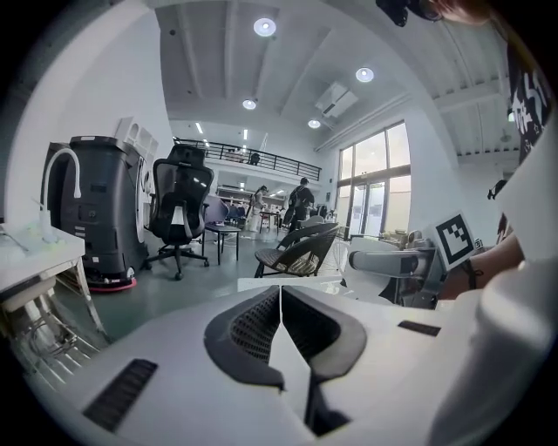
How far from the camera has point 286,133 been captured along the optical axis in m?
5.92

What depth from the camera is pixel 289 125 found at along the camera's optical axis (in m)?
5.74

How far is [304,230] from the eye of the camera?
1.07 m

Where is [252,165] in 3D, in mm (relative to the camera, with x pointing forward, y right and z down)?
(5648, -1203, -2571)

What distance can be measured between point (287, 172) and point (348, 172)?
2886 mm

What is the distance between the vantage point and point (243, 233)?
368.9cm

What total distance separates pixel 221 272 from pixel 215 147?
245.43 inches

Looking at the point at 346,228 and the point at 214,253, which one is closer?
the point at 214,253

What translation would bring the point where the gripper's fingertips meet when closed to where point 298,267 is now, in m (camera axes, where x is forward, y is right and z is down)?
(0.661, 0.111, 0.222)

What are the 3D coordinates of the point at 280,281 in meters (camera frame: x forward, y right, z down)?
(0.373, 0.004, 0.176)

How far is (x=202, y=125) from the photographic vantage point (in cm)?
526.5

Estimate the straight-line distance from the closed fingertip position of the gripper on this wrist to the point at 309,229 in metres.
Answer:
0.97

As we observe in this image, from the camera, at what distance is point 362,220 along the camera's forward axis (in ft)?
14.62

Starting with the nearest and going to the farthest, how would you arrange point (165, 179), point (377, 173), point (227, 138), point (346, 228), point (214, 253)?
1. point (165, 179)
2. point (214, 253)
3. point (377, 173)
4. point (346, 228)
5. point (227, 138)

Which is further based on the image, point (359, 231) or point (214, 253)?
point (359, 231)

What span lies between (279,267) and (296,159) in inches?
270.79

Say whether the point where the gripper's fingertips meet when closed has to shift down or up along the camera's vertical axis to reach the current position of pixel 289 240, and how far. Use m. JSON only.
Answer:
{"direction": "down", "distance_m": 0.099}

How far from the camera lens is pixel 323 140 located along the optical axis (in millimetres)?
6333

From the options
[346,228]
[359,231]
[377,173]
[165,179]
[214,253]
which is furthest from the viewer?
[346,228]

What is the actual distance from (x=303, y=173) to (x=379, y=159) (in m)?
3.66

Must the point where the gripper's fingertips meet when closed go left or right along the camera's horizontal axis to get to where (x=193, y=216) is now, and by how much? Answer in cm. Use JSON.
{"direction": "left", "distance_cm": 78.8}

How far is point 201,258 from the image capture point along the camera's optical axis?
129.0cm

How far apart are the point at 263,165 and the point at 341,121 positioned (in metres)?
4.21

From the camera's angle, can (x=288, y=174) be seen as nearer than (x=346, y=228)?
No

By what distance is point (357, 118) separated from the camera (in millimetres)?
3915

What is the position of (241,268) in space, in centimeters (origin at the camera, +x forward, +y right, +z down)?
(144.4, -43.7, 53.3)

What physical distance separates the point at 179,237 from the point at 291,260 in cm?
98.4
